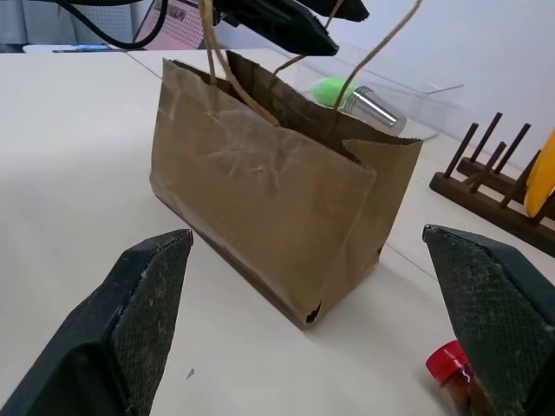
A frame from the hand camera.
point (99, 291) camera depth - 0.066 metres.
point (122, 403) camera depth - 0.063 metres.
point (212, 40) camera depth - 0.216 metres.
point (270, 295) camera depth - 0.263 metres.
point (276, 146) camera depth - 0.217 metres.
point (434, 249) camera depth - 0.097 metres.
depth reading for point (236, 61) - 0.286 metres.
